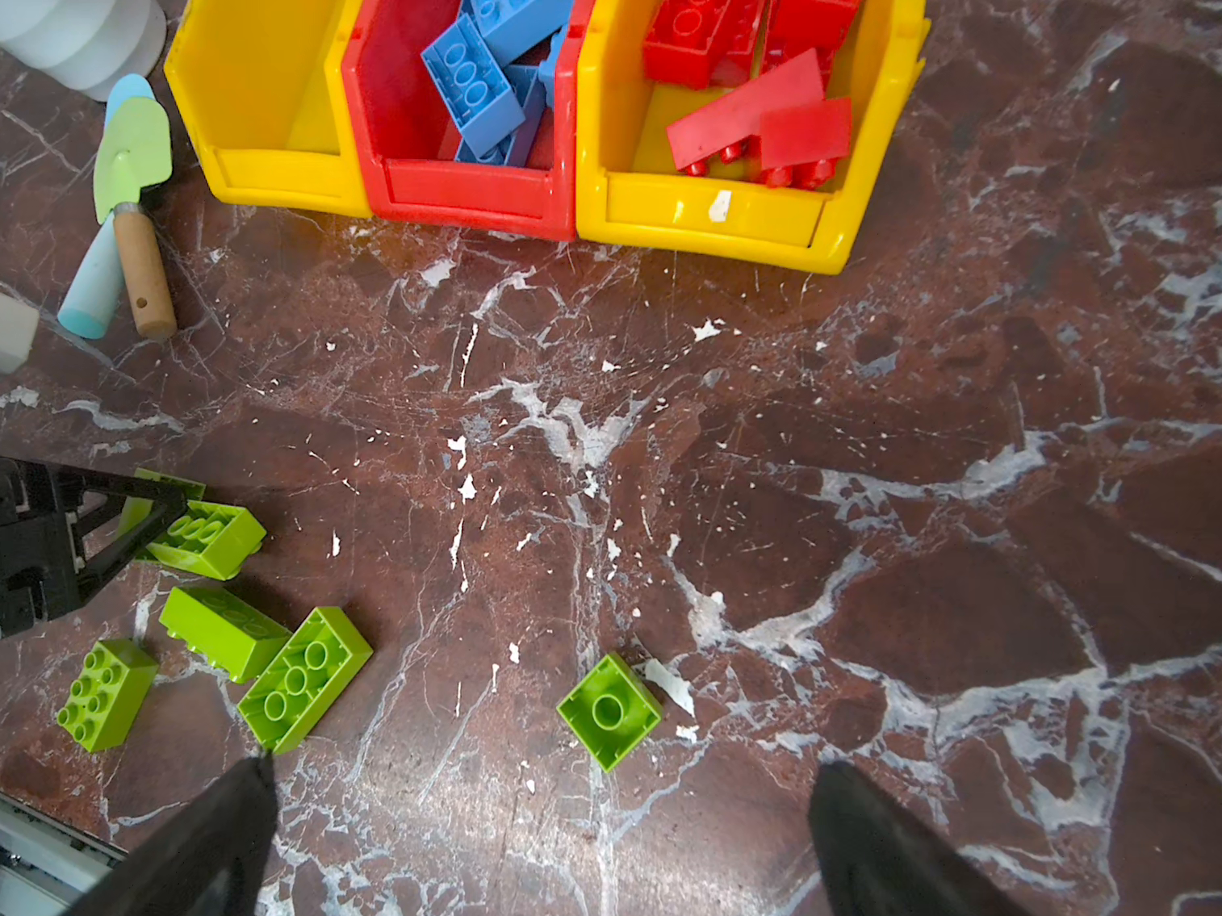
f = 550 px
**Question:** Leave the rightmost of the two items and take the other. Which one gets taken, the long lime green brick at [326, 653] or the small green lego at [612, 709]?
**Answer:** The long lime green brick.

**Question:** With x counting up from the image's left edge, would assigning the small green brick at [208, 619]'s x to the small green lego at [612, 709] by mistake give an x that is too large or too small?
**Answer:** Too small.

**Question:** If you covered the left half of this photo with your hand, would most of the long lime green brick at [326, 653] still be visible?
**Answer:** No.

